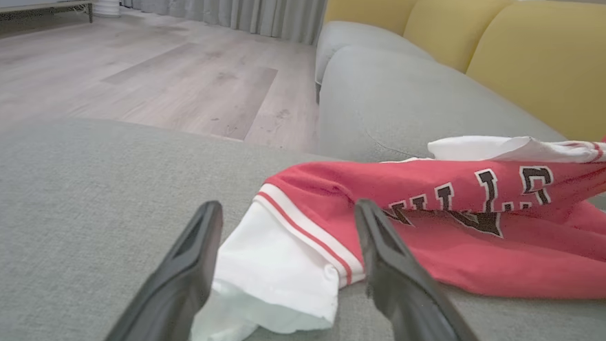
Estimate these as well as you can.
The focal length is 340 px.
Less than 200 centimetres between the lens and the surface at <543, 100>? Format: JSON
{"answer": true}
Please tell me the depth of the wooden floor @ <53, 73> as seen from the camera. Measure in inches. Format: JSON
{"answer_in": 56.7}
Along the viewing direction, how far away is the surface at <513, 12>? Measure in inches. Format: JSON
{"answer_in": 51.8}
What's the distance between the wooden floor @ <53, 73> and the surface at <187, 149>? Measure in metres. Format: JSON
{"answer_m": 1.529}
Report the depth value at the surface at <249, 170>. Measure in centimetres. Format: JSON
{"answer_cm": 32.5}
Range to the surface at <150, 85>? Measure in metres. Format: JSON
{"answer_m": 1.540}
